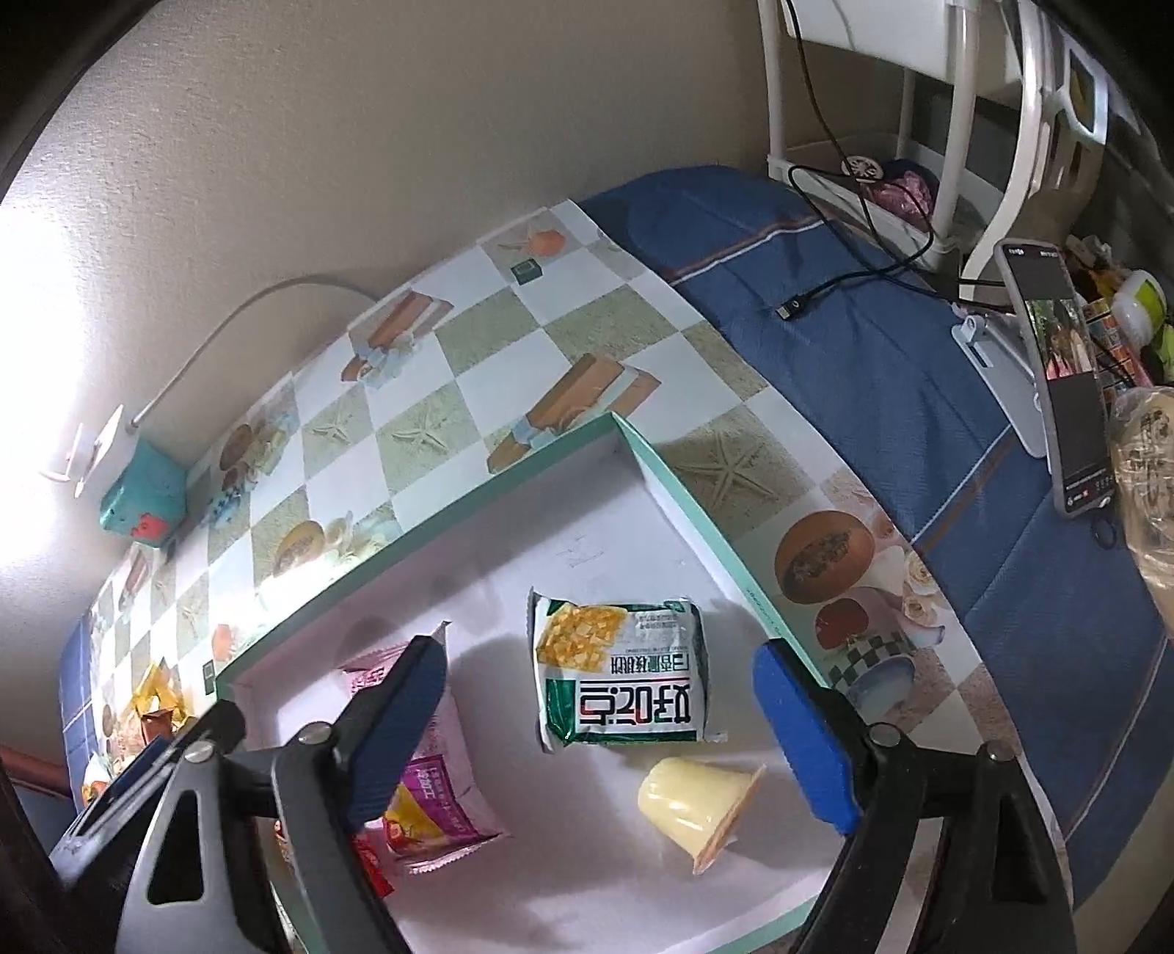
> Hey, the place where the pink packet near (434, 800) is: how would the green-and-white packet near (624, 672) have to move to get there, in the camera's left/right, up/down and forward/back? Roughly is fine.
left: 7 cm, then down: 5 cm, then back: 2 cm
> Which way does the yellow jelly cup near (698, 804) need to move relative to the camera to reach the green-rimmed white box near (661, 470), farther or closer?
farther
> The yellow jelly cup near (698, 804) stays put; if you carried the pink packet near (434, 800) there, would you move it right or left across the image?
right
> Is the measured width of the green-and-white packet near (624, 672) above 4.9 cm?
yep
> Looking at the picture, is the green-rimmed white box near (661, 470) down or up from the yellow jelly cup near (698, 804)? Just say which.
up
